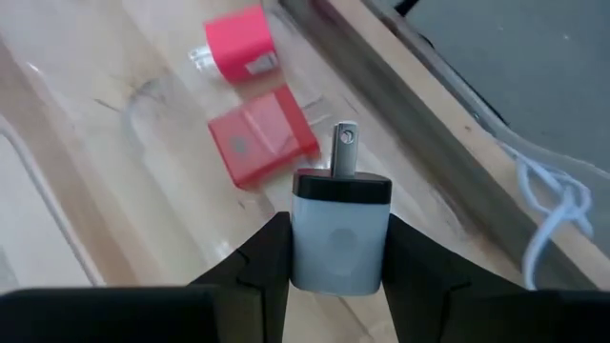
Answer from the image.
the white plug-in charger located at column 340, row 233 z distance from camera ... 0.091 m
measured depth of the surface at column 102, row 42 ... 0.244 m
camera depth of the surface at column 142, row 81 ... 0.234 m
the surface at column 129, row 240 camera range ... 0.214 m
